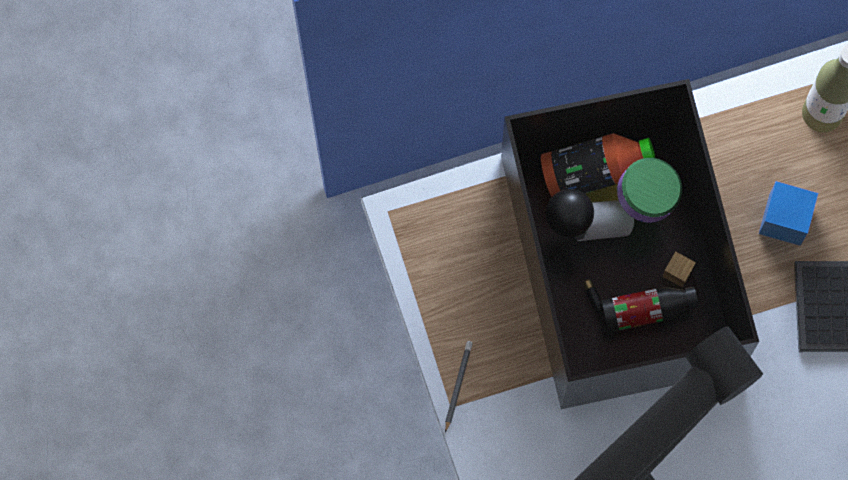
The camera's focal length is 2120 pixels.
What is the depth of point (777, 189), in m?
2.977
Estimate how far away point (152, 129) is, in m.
3.828
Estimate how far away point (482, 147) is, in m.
3.807
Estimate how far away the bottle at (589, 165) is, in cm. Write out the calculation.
Physical size ≈ 15.4 cm
Edges: (545, 178), (652, 148)
Apparent size = √((652 - 545)² + (178 - 148)²) = 111 px
Depth = focal length · physical size / apparent size = 2120 · 15.4 / 111 = 294.1 cm
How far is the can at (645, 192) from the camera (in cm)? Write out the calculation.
Physical size ≈ 9.0 cm
Edges: (626, 212), (672, 167)
Apparent size = √((672 - 626)² + (212 - 167)²) = 64 px
Depth = focal length · physical size / apparent size = 2120 · 9.0 / 64 = 298.1 cm
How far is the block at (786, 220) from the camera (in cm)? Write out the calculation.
Physical size ≈ 8.0 cm
Edges: (781, 240), (795, 187)
Apparent size = √((795 - 781)² + (240 - 187)²) = 55 px
Depth = focal length · physical size / apparent size = 2120 · 8.0 / 55 = 308.4 cm
